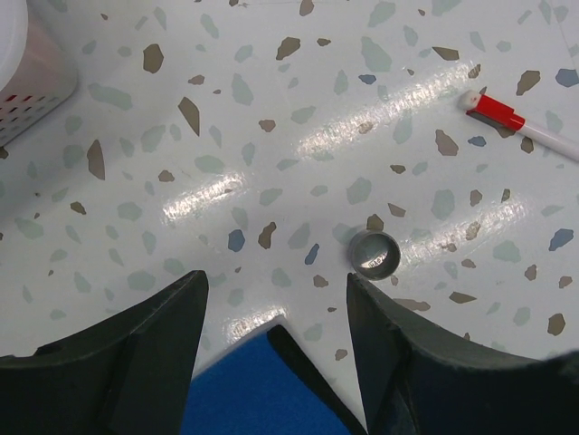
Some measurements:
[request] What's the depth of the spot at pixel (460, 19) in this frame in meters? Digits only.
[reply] 0.229
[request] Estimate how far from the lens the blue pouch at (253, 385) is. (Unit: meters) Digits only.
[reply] 0.249
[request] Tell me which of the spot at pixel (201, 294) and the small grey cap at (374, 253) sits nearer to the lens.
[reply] spot at pixel (201, 294)
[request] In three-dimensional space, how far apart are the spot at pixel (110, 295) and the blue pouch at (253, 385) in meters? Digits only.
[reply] 0.122
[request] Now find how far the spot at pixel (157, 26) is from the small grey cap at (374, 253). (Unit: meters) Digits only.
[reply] 0.212
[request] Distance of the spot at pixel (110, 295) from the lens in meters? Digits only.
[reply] 0.254
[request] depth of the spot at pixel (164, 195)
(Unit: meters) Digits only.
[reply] 0.245
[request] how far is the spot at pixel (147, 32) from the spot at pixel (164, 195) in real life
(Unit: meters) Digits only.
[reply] 0.110
